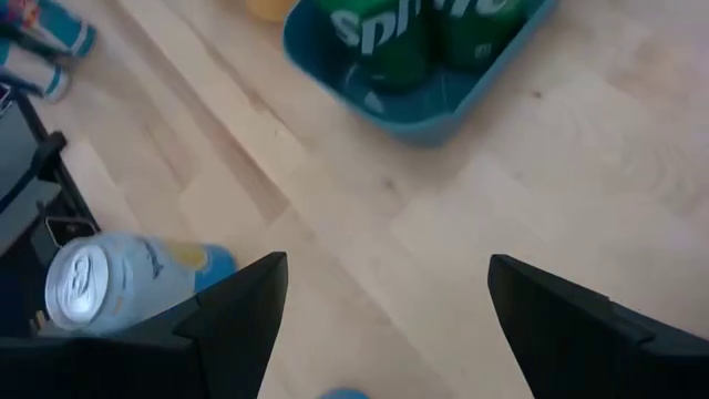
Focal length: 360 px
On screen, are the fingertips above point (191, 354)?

yes

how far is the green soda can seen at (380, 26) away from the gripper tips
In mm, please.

167

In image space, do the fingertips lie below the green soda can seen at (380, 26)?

yes

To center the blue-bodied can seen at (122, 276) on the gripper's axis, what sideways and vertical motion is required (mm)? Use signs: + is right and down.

[-154, 64]

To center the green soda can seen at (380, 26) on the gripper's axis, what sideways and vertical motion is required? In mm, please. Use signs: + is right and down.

[4, -79]

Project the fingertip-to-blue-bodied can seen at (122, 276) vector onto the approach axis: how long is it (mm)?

92

